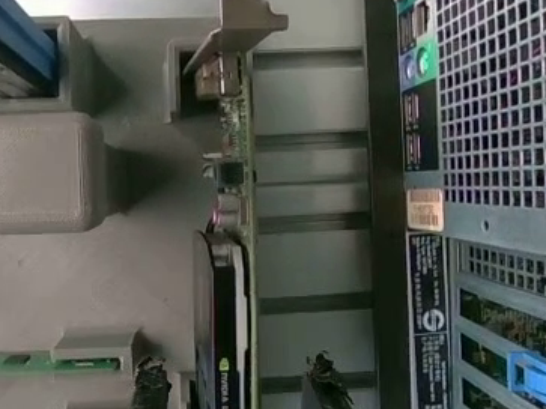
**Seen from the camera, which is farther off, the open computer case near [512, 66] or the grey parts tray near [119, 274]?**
The grey parts tray

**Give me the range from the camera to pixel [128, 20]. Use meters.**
0.272 meters

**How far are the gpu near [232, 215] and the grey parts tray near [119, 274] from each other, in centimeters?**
9.1 centimeters

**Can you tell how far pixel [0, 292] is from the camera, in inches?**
10.5 inches

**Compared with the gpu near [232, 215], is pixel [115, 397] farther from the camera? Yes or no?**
Yes

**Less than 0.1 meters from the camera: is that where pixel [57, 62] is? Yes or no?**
No

